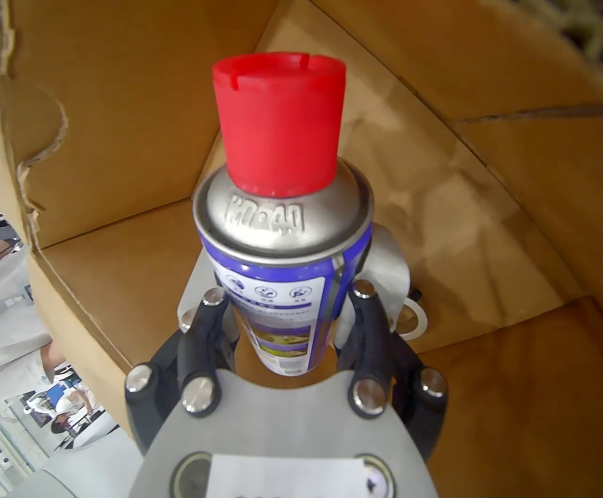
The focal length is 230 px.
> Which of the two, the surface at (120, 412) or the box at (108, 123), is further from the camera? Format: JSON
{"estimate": "surface at (120, 412)"}
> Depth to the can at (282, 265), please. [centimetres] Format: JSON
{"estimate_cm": 6.1}
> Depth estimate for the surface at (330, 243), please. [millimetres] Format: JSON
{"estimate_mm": 62}
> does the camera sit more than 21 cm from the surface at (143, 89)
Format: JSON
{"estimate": false}
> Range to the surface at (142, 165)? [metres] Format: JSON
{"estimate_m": 0.175}
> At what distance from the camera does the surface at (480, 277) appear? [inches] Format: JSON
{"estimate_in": 6.0}
